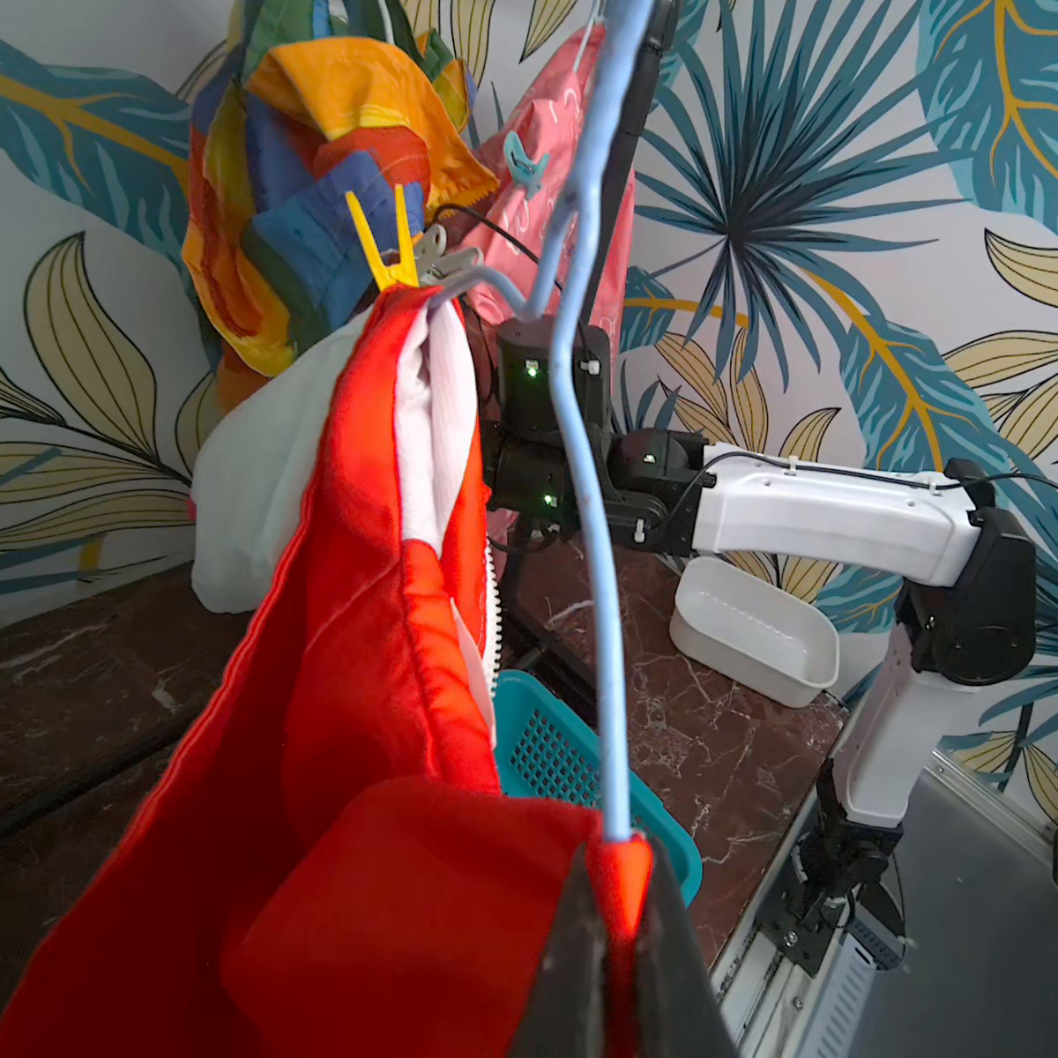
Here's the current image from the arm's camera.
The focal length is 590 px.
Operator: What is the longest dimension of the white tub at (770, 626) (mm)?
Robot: around 257 mm
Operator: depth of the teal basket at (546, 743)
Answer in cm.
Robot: around 61.1 cm
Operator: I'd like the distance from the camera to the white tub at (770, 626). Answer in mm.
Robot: around 937 mm
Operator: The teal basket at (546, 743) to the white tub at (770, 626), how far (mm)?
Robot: around 457 mm
